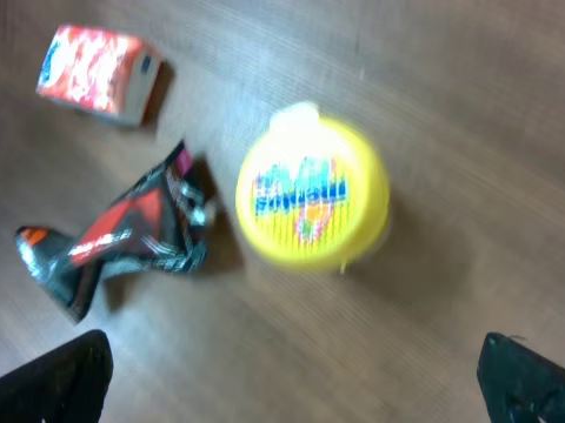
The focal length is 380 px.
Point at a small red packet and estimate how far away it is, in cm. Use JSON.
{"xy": [101, 65], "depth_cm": 24.0}
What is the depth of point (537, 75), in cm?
19.8
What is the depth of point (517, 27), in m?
0.203
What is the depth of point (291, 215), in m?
0.130
